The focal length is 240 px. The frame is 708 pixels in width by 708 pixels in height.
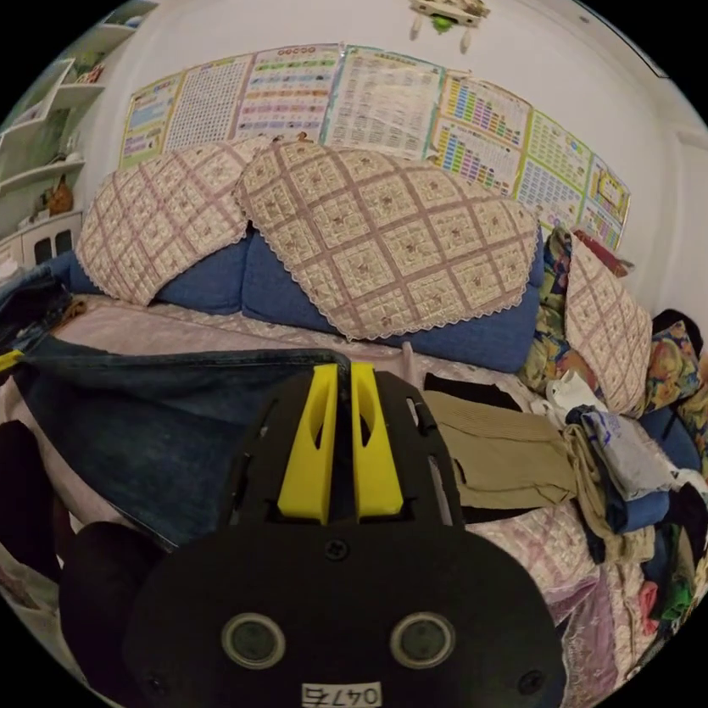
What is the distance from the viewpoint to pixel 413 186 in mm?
767

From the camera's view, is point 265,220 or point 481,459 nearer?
point 481,459

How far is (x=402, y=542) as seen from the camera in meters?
0.044

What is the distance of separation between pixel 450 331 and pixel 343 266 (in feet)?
1.532

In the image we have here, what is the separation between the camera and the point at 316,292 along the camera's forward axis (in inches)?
33.20

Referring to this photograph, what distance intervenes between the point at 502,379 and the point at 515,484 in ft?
1.961

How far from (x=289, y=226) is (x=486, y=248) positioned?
767mm

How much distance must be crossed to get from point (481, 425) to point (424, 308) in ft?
1.475

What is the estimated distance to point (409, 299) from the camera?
32.90 inches

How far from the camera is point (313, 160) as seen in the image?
0.771 metres

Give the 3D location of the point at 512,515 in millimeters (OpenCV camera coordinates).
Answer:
(390, 387, 420)

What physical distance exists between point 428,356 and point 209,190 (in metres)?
1.183

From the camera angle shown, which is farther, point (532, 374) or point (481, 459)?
point (532, 374)

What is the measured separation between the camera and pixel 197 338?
0.770 meters

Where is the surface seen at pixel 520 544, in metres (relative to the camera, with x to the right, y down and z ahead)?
(0.395, 0.443, 0.362)

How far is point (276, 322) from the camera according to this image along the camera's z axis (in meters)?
0.944

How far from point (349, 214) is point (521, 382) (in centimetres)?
106.2

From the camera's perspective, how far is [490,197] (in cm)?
79.4

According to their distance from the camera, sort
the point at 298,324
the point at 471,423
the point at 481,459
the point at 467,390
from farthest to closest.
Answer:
the point at 298,324 > the point at 467,390 > the point at 471,423 > the point at 481,459

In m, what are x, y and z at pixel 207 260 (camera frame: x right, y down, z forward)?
(-0.609, -0.394, 0.845)

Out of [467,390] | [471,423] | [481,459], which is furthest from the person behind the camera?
[467,390]

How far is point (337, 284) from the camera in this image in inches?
32.87
